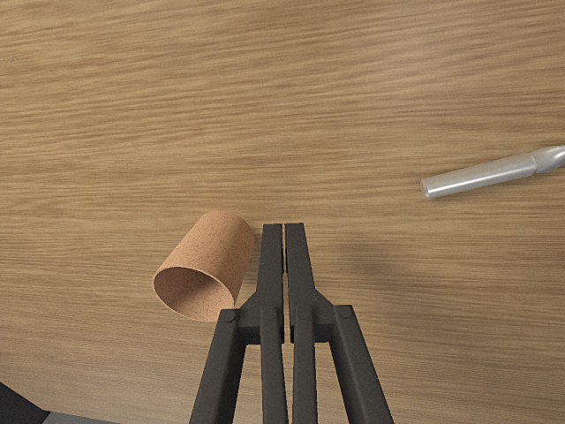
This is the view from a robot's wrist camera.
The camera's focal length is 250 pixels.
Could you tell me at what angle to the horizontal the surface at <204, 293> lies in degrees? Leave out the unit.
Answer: 88
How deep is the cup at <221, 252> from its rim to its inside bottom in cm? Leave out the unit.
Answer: 5.7
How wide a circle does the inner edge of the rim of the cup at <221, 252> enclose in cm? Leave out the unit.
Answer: 5.1
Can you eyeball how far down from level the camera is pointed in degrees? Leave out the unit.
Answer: 55
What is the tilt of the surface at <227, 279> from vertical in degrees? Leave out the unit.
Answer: 1
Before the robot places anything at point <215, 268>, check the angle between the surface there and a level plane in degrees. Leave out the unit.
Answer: 89
